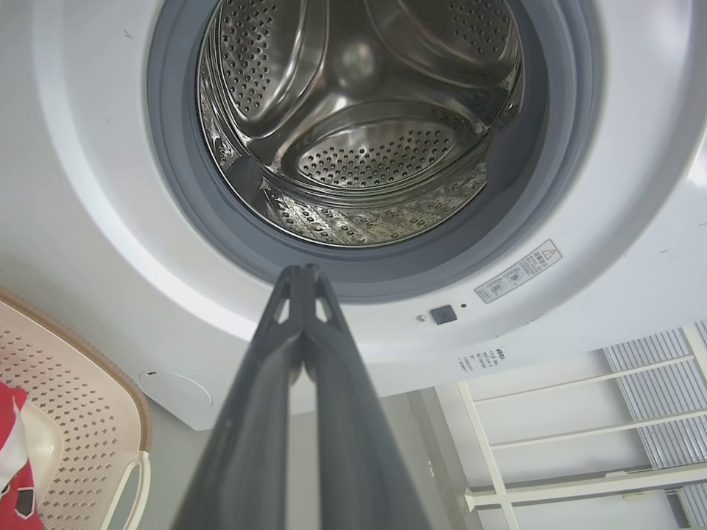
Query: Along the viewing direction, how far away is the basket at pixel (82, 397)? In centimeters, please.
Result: I'd say 39.6 centimeters.
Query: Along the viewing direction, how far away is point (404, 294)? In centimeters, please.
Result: I'd say 39.0 centimeters.
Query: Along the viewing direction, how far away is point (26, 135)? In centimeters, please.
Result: I'd say 27.0 centimeters.
